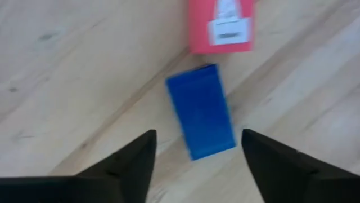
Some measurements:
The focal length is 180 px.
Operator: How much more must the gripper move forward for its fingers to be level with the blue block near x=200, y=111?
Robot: 17 millimeters
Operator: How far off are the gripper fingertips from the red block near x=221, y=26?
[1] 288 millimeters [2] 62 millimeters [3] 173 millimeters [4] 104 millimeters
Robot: 2
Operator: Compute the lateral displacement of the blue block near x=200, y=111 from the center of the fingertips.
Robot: 3 millimeters right
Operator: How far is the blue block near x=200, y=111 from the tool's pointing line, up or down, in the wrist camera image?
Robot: 8 millimeters up
